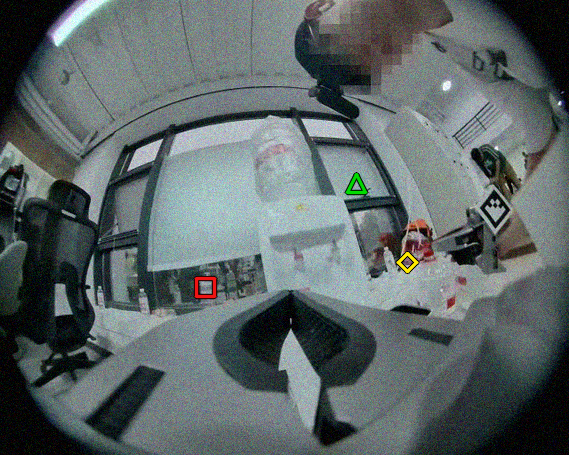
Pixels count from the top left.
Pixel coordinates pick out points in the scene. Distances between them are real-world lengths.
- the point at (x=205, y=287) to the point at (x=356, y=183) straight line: 1578 millimetres.
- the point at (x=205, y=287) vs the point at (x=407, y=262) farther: The point at (x=407, y=262).
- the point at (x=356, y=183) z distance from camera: 1290 millimetres.
